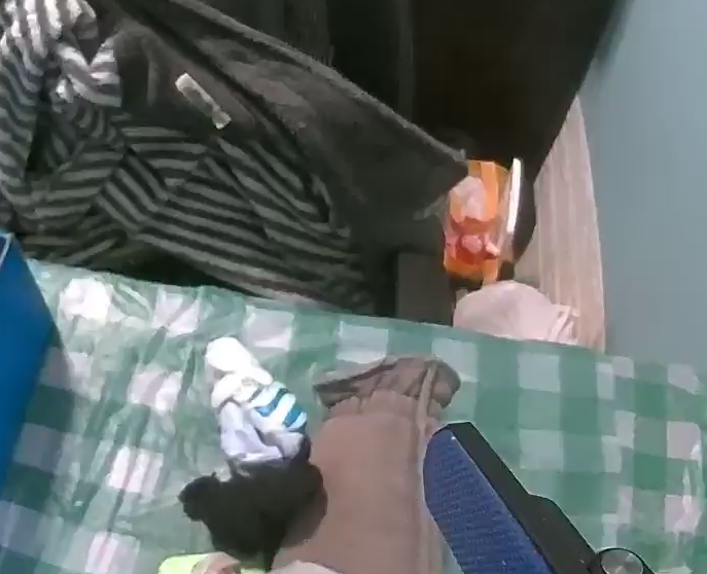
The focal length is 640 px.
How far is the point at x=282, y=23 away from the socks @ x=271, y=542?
My estimate is 0.439m.
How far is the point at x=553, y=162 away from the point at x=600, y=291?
My estimate is 0.386m.
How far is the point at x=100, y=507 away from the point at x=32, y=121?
My estimate is 0.382m.
